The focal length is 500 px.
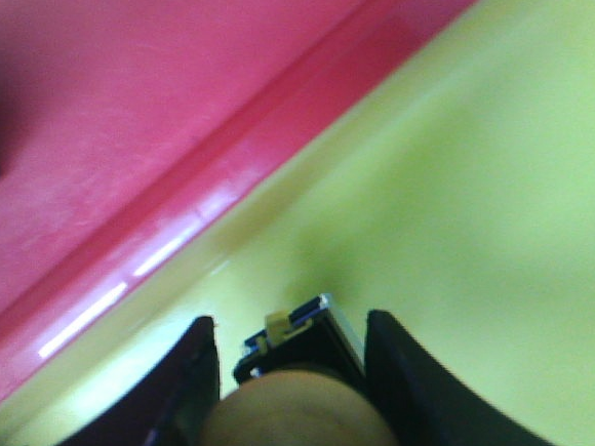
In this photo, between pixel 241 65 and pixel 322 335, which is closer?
pixel 322 335

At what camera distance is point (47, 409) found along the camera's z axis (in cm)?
17.8

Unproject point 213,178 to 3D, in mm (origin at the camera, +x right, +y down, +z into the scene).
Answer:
(-24, -12, 142)

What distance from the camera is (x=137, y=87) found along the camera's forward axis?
0.167m

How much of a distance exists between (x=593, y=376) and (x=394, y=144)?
106 millimetres

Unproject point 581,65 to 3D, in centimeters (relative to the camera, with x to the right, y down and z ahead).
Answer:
(9.2, -5.1, 16.7)

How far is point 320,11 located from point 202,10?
0.127 ft

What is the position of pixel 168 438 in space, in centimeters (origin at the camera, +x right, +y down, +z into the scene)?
(-1.8, 3.0, 7.1)

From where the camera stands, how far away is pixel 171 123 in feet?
0.553

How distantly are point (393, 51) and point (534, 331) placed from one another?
4.25 inches

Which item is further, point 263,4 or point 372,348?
point 263,4

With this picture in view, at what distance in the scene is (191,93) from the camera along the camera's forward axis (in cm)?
16.8

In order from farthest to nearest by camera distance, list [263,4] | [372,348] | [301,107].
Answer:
[263,4] > [301,107] > [372,348]

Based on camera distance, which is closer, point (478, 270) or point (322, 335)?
point (322, 335)

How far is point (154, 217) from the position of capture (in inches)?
5.65

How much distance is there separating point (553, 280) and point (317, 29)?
0.116m

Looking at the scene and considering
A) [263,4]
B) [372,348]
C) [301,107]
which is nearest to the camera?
[372,348]

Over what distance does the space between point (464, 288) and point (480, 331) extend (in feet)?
0.053

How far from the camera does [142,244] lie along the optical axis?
0.472ft

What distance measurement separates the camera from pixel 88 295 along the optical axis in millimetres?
145

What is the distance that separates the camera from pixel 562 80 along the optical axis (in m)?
0.168

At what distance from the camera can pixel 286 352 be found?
124 mm

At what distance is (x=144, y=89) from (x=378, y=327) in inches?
4.46
